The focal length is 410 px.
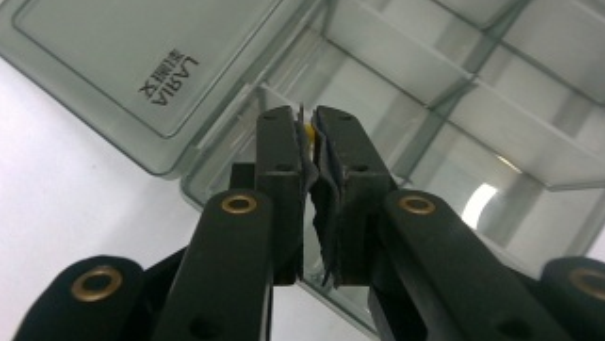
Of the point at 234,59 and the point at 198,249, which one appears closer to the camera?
the point at 198,249

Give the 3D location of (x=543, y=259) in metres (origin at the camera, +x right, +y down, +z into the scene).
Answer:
(0.108, 0.040, 0.191)

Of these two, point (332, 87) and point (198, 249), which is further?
point (332, 87)

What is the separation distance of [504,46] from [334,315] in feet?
0.496

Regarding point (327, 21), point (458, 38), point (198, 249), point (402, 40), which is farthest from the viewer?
point (458, 38)

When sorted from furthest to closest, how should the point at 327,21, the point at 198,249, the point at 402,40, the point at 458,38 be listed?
the point at 458,38
the point at 327,21
the point at 402,40
the point at 198,249

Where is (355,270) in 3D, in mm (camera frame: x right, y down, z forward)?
(11, 21, 86)

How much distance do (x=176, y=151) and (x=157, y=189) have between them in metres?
0.031

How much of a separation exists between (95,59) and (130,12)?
3.0 cm

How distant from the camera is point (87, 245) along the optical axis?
0.585 feet

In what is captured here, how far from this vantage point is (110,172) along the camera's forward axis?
184 millimetres

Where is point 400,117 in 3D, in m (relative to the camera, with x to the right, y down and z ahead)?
(0.045, -0.025, 0.194)

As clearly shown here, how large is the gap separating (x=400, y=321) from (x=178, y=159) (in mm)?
109

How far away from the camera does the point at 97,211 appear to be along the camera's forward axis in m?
0.181

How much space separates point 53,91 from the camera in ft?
0.577

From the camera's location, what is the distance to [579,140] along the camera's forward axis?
7.85 inches

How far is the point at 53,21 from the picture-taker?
186 mm

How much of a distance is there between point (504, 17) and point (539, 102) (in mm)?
45

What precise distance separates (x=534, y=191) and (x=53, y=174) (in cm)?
22.2

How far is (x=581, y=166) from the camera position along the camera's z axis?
163 millimetres

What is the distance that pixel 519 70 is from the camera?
7.95 inches

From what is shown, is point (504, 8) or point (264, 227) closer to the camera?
point (264, 227)

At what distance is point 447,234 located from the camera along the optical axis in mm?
68
